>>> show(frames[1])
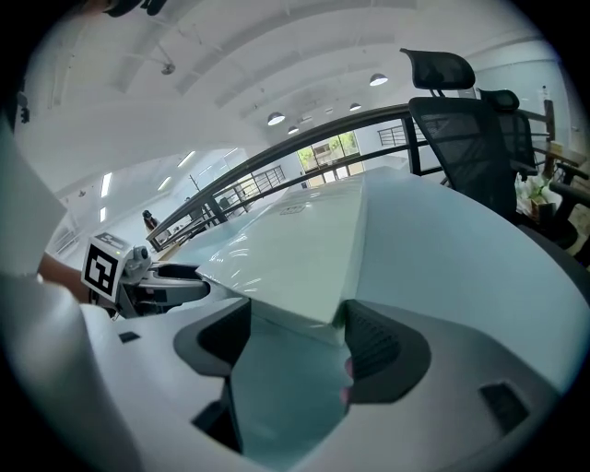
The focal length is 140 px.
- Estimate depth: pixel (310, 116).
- In camera coordinates, pixel (310, 116) has a depth of 5.00 m.
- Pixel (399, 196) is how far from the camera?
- The distance from the camera to pixel (399, 196) is 0.27 m.
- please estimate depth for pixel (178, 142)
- The estimated depth of pixel (178, 142) from the camera is 2.09 m.
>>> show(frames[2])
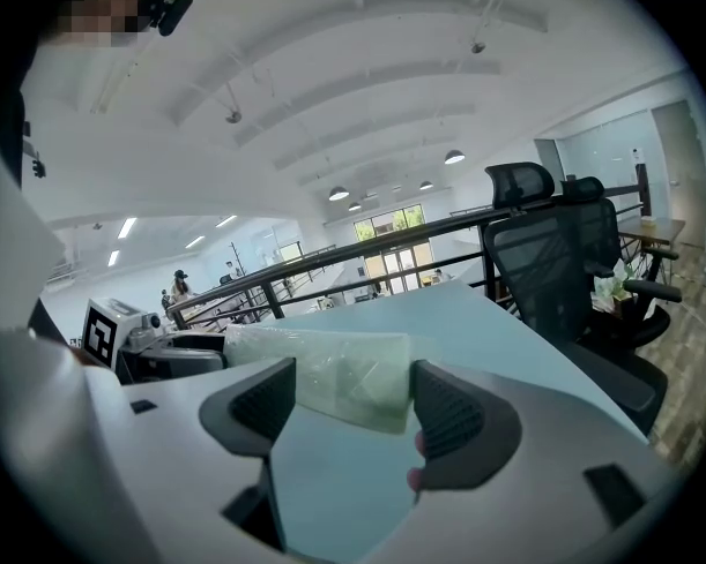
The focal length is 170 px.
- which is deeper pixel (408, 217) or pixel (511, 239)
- Of pixel (408, 217) and pixel (511, 239), the one farther from the camera is pixel (408, 217).
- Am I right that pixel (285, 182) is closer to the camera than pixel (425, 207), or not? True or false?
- true
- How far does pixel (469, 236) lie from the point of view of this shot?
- The estimated depth of pixel (469, 236) from the camera is 5.99 m.
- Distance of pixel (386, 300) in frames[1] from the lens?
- From the lens, pixel (386, 300) in frames[1] is about 0.12 m away.
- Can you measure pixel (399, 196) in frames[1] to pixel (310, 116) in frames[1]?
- A straight line from pixel (399, 196) in frames[1] to pixel (310, 116) in frames[1] would be 6.88 m long.
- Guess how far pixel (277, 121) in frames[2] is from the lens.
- Looking through the camera, pixel (277, 121) in frames[2] is about 2.40 m away.
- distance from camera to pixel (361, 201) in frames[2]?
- From the look of it, pixel (361, 201) in frames[2] is 6.34 m from the camera.
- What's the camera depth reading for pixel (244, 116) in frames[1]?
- The camera's distance to pixel (244, 116) in frames[1] comes out to 4.23 m.
